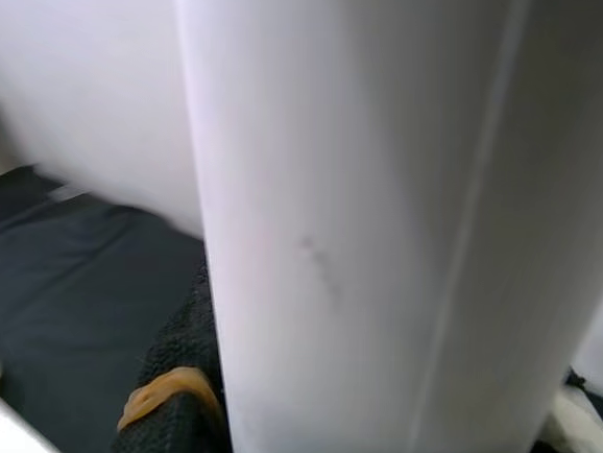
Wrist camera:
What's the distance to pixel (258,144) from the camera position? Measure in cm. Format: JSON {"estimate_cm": 5.0}
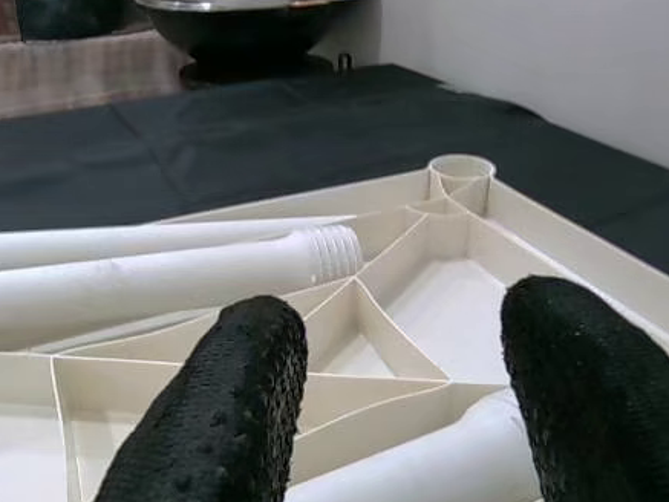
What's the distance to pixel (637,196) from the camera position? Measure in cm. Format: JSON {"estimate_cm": 52.0}
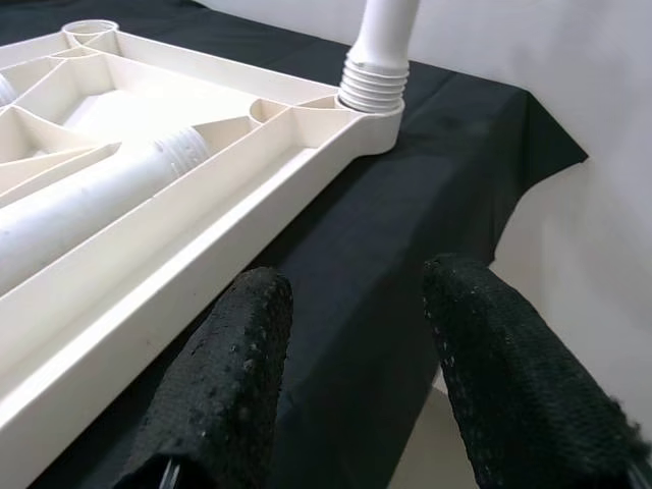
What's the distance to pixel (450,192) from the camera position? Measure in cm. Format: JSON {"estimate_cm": 28.6}
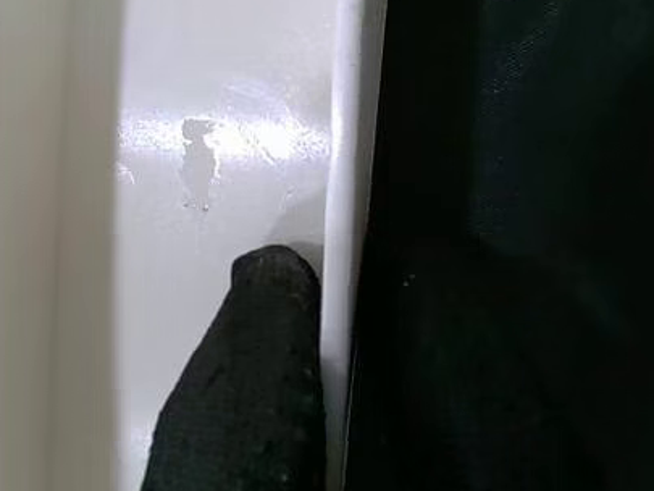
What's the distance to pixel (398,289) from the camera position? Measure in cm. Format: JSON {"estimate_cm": 7.6}
